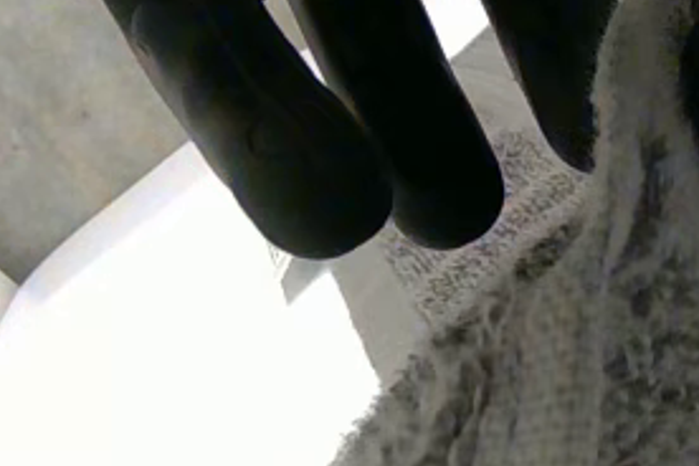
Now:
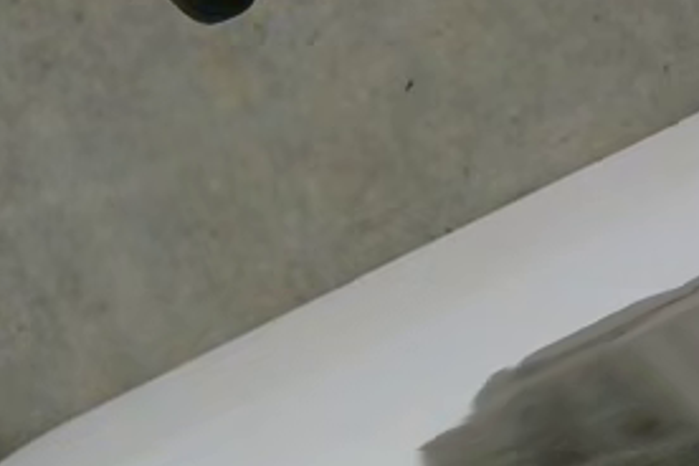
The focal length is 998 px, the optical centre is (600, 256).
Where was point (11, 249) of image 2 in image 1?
out of view
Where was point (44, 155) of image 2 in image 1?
out of view
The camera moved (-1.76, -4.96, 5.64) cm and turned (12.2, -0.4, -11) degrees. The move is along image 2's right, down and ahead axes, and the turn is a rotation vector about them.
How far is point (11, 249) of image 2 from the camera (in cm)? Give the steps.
Same point in image 1: out of view, so can't triangulate
Estimated depth ≈ 61.1 cm
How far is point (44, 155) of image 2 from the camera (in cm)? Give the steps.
Same point in image 1: out of view, so can't triangulate
Estimated depth ≈ 60.4 cm
